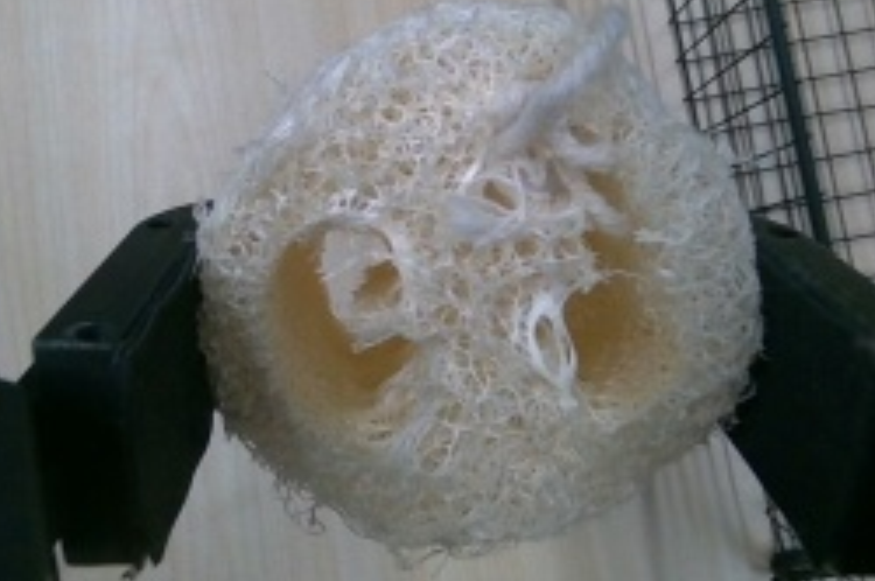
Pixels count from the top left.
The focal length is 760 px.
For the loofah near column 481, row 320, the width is 2.1in.
